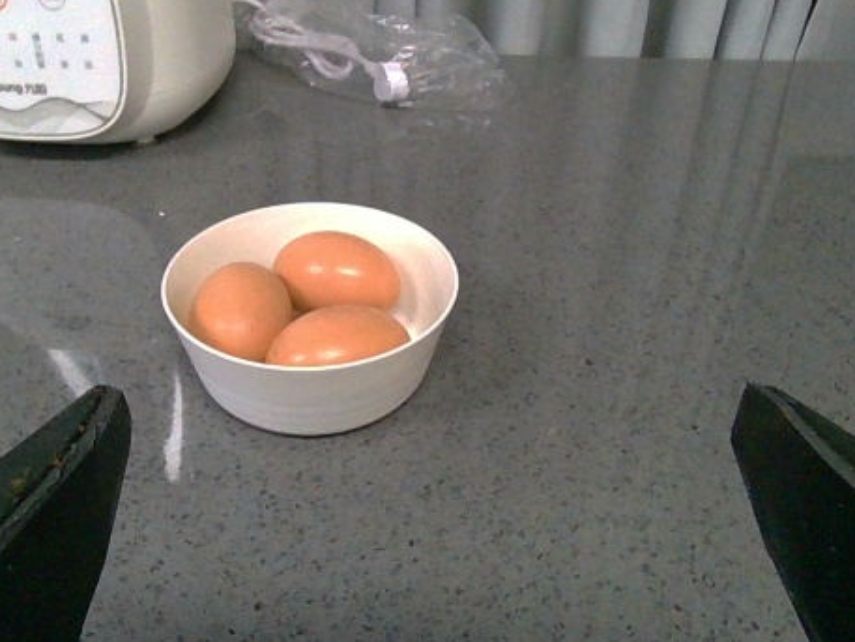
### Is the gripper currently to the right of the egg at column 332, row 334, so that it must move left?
yes

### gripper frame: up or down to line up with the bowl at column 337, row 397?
It's down.

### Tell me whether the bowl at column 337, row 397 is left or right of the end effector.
Left, judging by the image.

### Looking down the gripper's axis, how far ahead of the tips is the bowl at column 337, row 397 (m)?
I'd say 0.128 m.

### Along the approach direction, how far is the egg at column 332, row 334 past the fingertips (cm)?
Still 14.5 cm.

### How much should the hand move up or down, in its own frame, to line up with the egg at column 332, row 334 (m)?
The gripper should go 0.098 m down.

